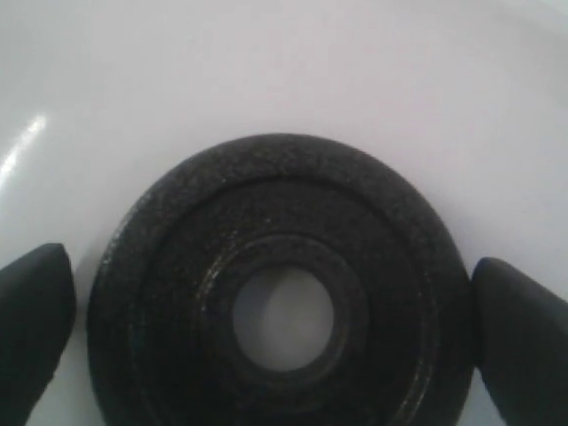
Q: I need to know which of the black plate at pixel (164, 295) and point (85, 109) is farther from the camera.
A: Point (85, 109).
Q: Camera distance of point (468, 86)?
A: Roughly 129 mm.
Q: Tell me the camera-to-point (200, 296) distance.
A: Roughly 105 mm.
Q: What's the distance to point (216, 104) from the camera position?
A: Roughly 127 mm.
